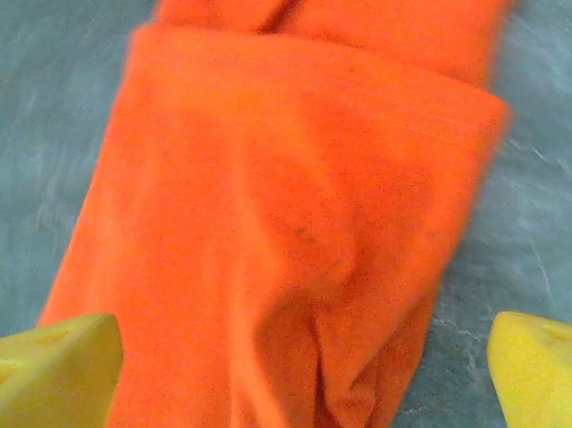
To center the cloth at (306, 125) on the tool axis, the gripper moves 1 mm to the right and 15 mm up.
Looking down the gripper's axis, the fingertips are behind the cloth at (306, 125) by 86 mm.
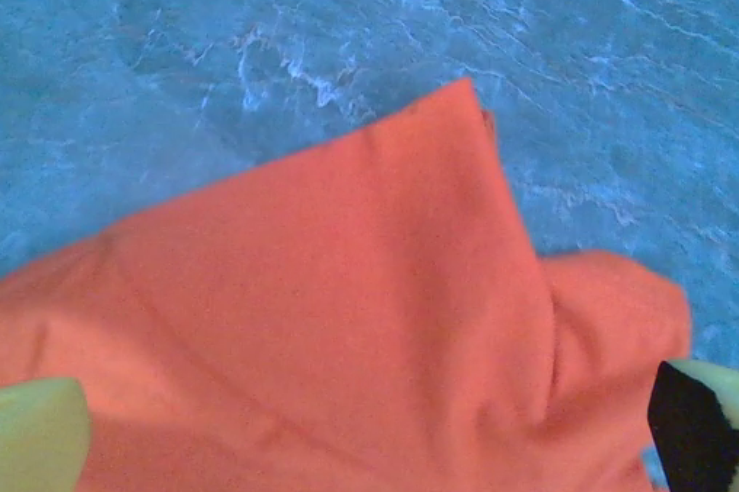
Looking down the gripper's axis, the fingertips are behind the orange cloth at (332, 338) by 78 mm.
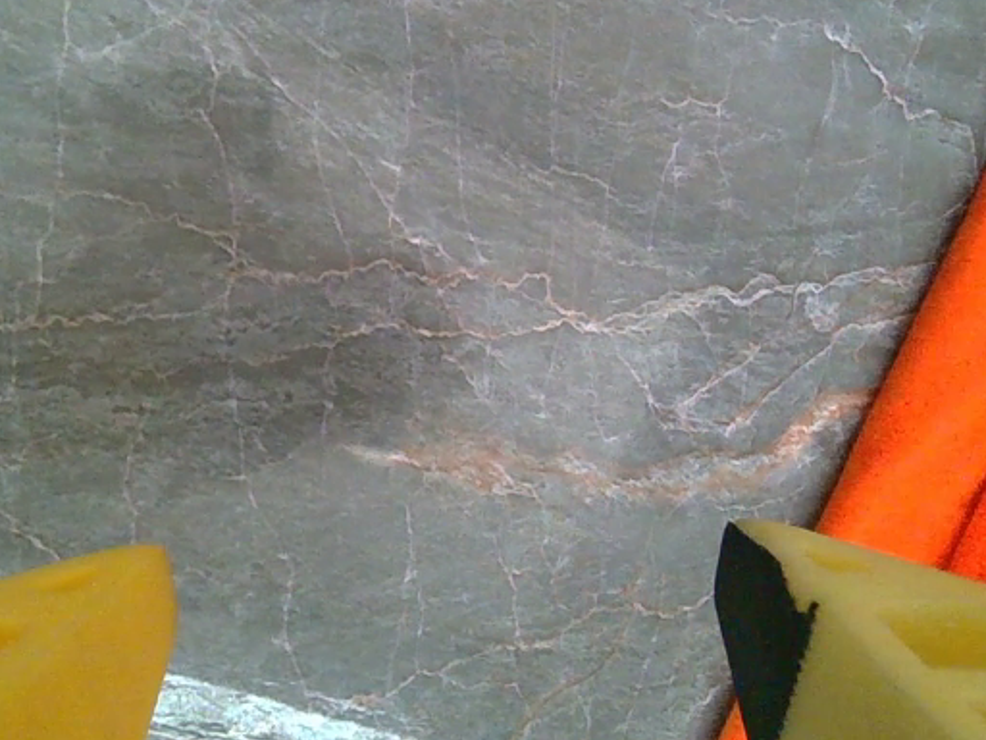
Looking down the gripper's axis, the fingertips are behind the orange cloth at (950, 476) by 67 mm.
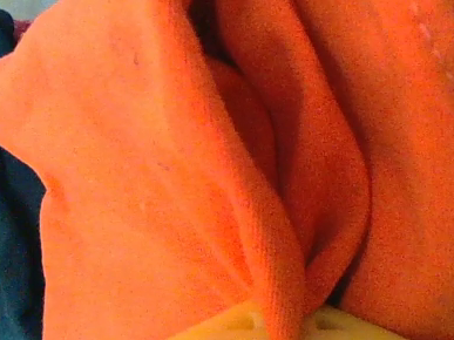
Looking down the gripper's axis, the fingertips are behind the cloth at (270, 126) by 6 mm.
